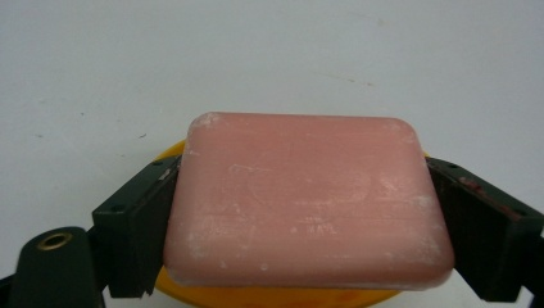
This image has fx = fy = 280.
Query: Let me know the depth of point (501, 123). Give it in millimeters. No need to be exact.
Result: About 195 mm
Query: Which one is more in the foreground, point (503, 107) or point (316, 199)?
Result: Point (316, 199)
Query: Measure the straight-line distance from point (53, 45) to point (154, 235). Give it in millimeters. No need to be exact.
Result: About 213 mm
